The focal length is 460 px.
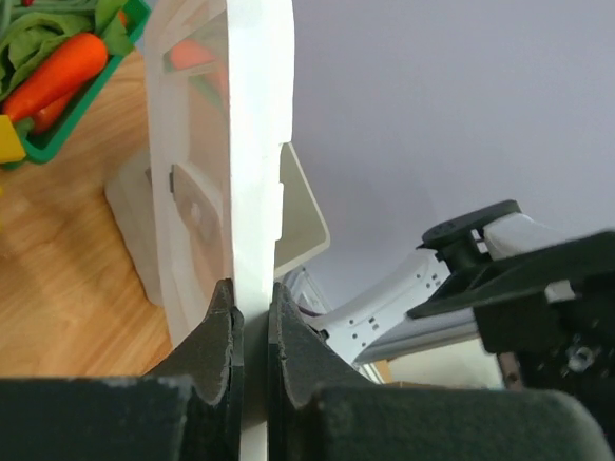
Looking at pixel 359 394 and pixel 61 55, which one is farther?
pixel 61 55

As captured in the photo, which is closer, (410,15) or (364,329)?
(364,329)

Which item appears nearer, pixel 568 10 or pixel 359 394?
pixel 359 394

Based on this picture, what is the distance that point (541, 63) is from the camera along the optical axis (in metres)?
0.661

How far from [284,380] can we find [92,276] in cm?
47.8

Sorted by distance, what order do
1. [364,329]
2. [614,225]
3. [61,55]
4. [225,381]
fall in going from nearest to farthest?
[225,381] < [61,55] < [364,329] < [614,225]

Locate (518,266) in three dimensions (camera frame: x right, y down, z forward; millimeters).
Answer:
(125, 22, 285)

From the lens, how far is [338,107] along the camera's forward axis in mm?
749

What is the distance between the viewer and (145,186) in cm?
49.5

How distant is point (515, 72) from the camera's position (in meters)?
0.674

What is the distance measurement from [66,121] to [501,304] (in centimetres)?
43.7

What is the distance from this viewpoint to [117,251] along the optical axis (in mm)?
531

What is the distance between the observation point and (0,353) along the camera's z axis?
1.239 feet

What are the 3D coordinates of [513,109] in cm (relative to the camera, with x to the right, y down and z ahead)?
(29.6, -17.6, 69.5)

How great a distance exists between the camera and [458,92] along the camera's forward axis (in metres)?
0.700

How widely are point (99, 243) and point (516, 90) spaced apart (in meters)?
0.606

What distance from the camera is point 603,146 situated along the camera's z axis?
69.2 centimetres

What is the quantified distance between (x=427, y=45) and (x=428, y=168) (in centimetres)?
18.7

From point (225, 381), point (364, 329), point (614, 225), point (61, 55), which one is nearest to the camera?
point (225, 381)

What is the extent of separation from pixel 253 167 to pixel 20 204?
0.441m

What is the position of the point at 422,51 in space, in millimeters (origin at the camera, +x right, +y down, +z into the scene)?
(164, -260, 684)

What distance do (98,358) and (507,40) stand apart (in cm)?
66.3

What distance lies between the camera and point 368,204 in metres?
0.819
